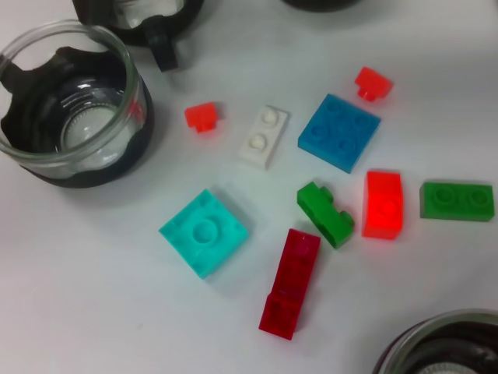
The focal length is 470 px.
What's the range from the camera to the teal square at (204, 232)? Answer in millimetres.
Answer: 228 millimetres.
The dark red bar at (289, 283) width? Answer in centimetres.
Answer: 1.5 centimetres.
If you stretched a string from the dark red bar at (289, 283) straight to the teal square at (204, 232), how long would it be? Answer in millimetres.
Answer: 48 millimetres.
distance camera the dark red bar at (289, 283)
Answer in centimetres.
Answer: 21.5 centimetres.
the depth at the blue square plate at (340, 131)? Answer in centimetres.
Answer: 23.9 centimetres.
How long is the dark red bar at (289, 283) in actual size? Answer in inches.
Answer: 1.9 inches.
